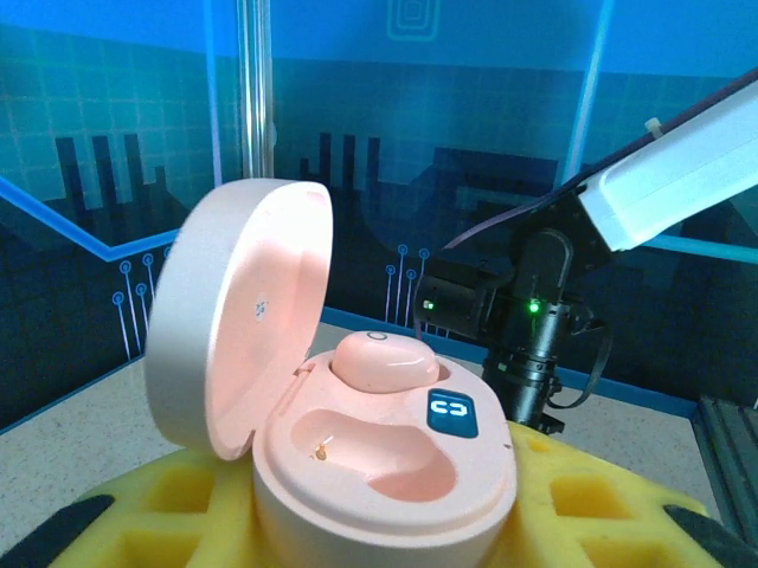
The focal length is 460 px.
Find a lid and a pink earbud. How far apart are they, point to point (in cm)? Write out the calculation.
Lid: at (235, 314), depth ≈ 7.1 cm
Pink earbud: at (374, 361), depth ≈ 8.4 cm
Gap across the image ≈ 2.3 cm
Depth gap = 8.4 - 7.1 = 1.3 cm
Distance = √(gap across the image² + depth gap²) = √(2.3² + 1.3²) = 2.6 cm
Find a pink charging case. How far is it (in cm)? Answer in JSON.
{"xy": [380, 443], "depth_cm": 7.0}
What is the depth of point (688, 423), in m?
0.575
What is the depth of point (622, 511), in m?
0.062
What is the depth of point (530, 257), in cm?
33.2
